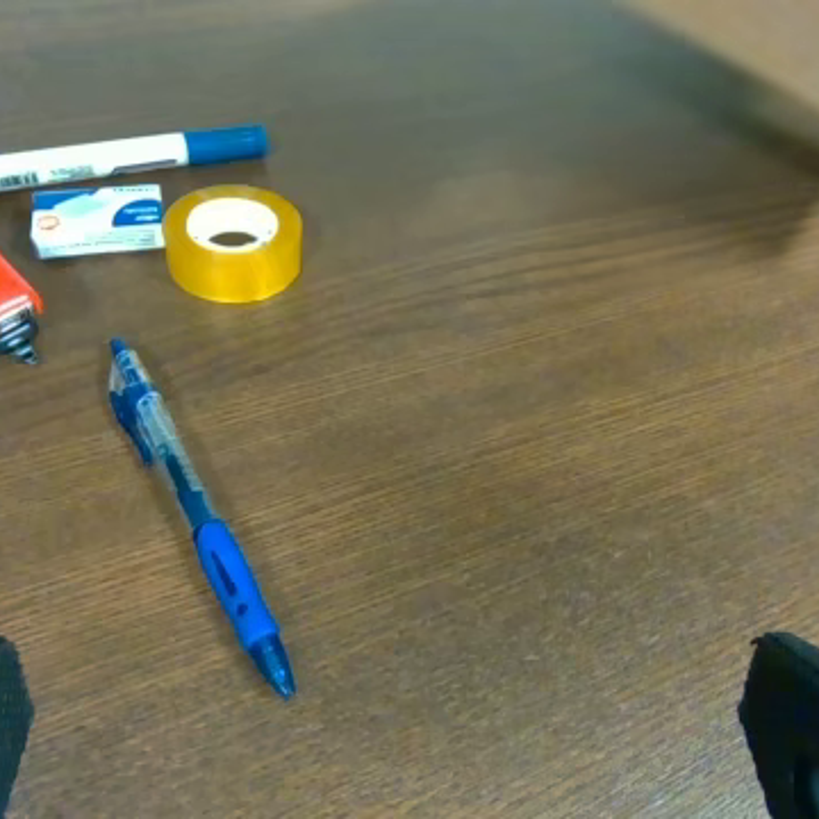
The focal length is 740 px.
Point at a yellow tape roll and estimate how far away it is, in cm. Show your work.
Pixel: (235, 226)
Edges: (167, 243), (299, 243)
Apparent size = 299 - 167 = 132 px
Actual size: about 5.2 cm
Depth = focal length * actual size / apparent size = 740 * 5.2 / 132 = 29.2 cm
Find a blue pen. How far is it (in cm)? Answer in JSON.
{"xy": [137, 406], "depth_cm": 25.2}
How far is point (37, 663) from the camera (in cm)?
20.5
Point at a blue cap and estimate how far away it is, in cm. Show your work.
Pixel: (219, 144)
Edges: (188, 148), (267, 139)
Apparent size = sqrt((267 - 188)^2 + (148 - 139)^2) = 80 px
Actual size: about 3.7 cm
Depth = focal length * actual size / apparent size = 740 * 3.7 / 80 = 34.2 cm
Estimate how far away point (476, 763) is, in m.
0.201
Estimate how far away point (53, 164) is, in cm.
32.2
